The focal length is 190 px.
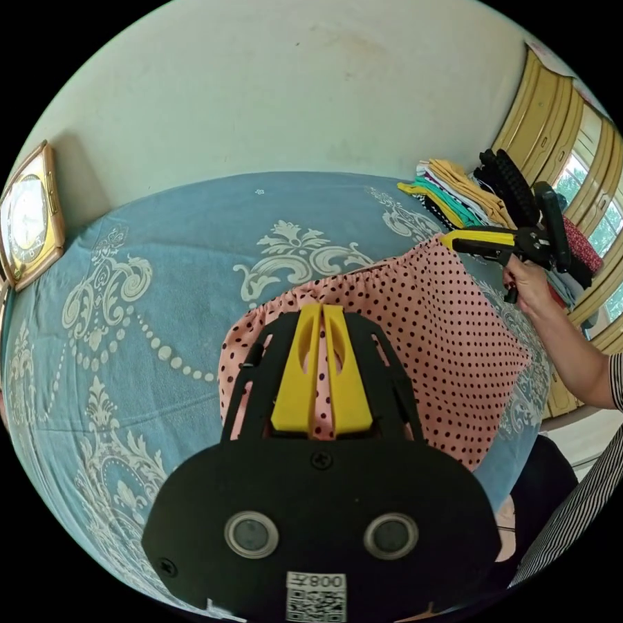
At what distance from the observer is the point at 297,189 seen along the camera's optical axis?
0.598 metres

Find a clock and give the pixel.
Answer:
(25, 217)

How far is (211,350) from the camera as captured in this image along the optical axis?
29.4 cm

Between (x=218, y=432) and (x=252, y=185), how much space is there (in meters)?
0.694

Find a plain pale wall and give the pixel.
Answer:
(298, 79)

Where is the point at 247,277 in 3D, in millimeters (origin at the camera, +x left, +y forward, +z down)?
(128, 378, -68)

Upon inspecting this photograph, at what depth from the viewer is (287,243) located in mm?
446

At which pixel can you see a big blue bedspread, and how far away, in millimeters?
[195,253], 388 millimeters

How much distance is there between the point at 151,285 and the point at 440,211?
3.555 feet

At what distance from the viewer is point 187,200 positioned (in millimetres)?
487

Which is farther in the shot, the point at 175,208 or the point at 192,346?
the point at 175,208

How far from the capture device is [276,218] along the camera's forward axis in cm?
49.0

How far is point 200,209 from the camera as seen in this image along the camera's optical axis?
46.9 centimetres

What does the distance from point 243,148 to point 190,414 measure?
0.816 m

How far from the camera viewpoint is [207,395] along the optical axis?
257 mm

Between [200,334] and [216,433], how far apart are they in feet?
0.540

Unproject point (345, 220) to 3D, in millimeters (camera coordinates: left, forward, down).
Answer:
(-100, 545, -276)

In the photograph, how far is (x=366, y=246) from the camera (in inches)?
19.60

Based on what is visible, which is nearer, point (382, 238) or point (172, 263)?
point (172, 263)
